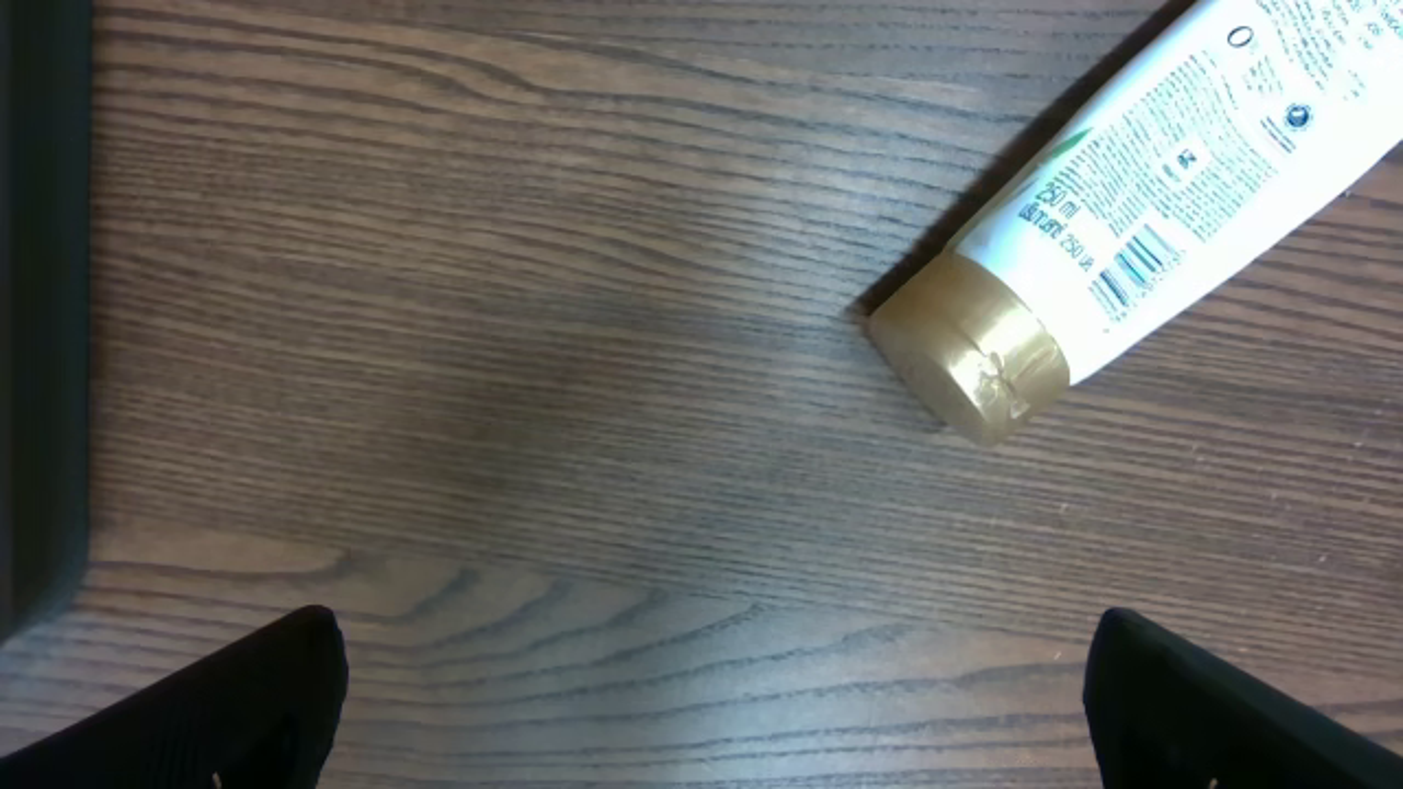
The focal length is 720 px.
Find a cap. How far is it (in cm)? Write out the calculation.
Location: (961, 338)
Edge pixels: (910, 283), (1029, 415)
Size in the image = sqrt((1029 - 910)^2 + (415 - 283)^2) = 178 px
Physical size: about 4.5 cm
Distance = focal length * physical size / size in the image = 720 * 4.5 / 178 = 18.2 cm
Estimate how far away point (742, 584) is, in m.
0.231
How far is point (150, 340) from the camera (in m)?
0.223
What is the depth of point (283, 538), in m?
0.233
